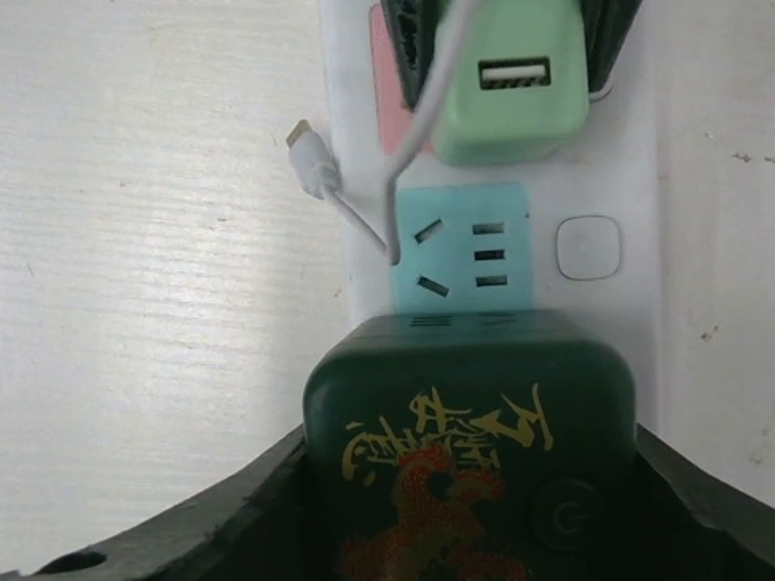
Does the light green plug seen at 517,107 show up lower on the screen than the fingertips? No.
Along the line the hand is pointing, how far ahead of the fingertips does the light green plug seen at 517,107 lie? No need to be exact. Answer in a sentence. The along-axis distance from the fingertips to the light green plug seen at 517,107 works out to 1 inch.
